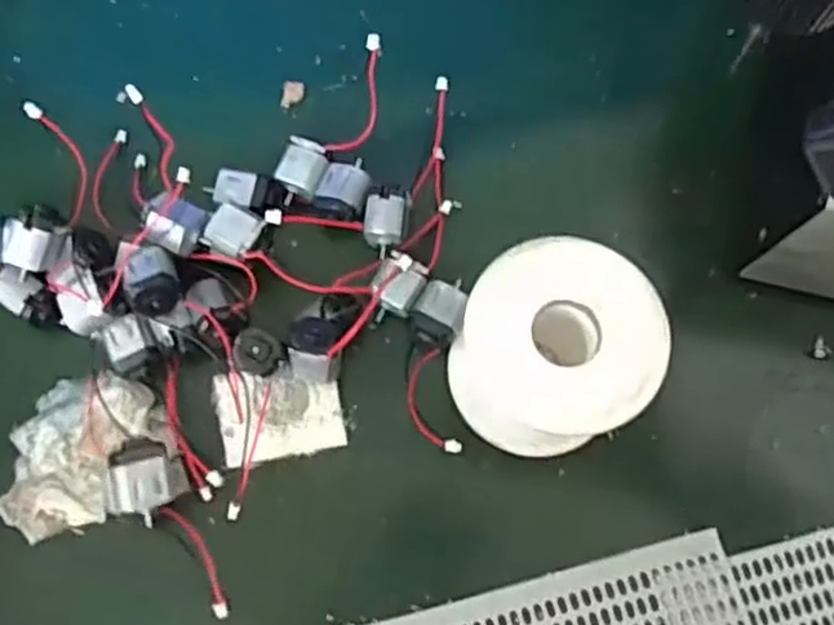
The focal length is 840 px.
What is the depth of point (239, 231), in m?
0.312
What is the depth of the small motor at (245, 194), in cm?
34.1
